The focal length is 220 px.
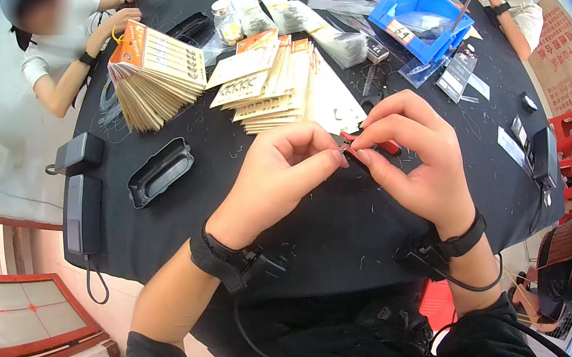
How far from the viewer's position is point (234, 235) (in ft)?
0.593

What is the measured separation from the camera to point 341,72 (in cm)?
29.1

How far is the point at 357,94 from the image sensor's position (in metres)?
0.280

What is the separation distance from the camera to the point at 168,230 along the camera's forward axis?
259 mm

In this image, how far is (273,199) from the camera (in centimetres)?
17.4

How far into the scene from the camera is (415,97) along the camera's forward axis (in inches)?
6.07

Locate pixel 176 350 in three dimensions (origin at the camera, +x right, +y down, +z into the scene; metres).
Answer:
(-0.144, 0.225, 0.201)

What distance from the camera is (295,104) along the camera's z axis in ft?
0.790

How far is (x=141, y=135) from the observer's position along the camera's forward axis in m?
0.295

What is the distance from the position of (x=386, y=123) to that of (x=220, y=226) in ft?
0.528

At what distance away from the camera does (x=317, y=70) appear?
272 millimetres

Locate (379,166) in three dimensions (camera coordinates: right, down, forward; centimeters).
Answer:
(7.7, -1.0, 17.2)

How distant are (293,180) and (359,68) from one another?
0.753 ft

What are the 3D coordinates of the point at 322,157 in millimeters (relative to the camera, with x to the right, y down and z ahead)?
(29, -16, 172)
